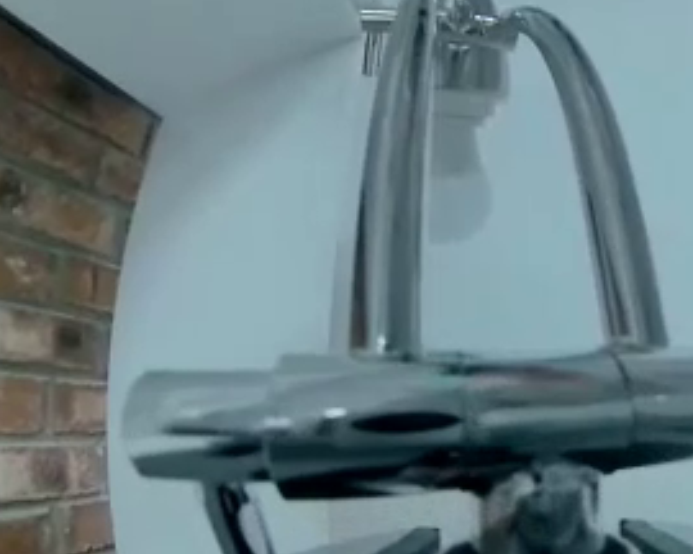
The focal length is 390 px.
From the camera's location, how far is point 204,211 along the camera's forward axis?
1.074 feet

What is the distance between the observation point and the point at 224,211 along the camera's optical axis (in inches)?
12.35

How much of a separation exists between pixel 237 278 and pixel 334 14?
0.20 m

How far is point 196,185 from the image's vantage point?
34.2cm

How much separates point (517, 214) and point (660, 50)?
0.41 metres

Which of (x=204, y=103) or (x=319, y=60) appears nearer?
(x=319, y=60)

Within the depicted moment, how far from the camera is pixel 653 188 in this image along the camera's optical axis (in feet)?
1.35

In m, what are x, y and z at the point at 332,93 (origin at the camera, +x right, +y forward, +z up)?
(-0.017, 0.291, 0.133)

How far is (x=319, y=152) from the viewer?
282 mm

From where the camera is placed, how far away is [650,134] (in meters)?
0.43

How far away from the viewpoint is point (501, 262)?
45.6 cm

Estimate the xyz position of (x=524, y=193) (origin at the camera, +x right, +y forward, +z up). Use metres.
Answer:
(0.220, 0.463, 0.114)

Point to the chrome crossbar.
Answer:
(447, 409)

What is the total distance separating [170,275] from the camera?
13.02 inches

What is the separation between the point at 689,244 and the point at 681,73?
1.016ft

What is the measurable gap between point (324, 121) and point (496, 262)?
279 mm
